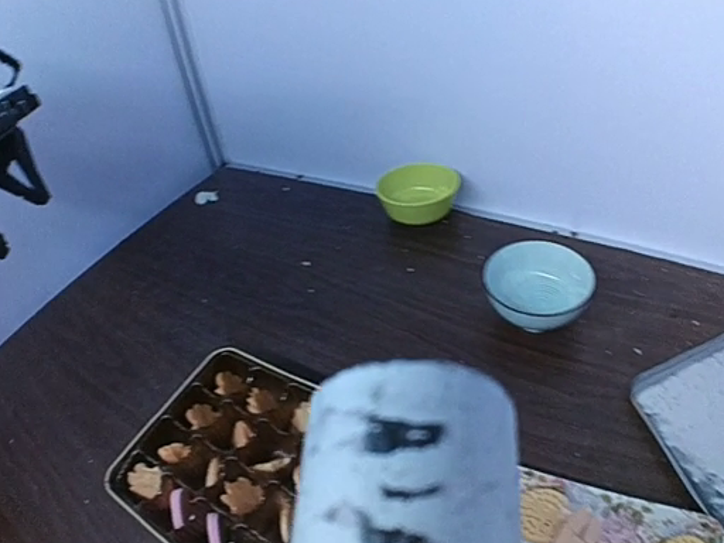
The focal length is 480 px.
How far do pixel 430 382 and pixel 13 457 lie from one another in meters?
0.589

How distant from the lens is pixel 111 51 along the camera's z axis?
0.687 meters

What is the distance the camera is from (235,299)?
1.949 feet

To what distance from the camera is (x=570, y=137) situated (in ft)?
1.725

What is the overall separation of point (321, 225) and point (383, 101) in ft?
0.653

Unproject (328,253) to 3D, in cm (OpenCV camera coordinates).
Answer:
(-4.4, -2.3, 63.3)

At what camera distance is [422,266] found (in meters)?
0.583

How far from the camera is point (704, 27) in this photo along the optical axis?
13.96 inches

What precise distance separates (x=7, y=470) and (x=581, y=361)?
64.6cm

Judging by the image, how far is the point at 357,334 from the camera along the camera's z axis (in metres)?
0.514

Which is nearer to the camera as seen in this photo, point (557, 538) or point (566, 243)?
point (557, 538)

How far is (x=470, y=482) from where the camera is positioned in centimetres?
7.2

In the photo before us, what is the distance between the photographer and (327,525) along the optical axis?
6.9 centimetres

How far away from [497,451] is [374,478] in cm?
2.4

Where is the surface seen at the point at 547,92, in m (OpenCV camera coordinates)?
(0.217, -0.210, 0.507)

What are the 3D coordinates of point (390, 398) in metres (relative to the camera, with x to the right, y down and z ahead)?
(0.005, 0.023, 0.084)

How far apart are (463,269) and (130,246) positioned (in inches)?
21.23

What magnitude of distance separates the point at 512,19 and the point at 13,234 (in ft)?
2.576

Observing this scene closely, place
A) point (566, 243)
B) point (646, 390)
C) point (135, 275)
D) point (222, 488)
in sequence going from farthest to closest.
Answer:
point (135, 275)
point (566, 243)
point (646, 390)
point (222, 488)

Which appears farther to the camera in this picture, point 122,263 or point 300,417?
point 122,263

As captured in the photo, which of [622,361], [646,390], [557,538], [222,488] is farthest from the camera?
[622,361]

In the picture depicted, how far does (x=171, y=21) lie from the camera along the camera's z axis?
29.68 inches

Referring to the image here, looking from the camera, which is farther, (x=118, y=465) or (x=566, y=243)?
(x=566, y=243)
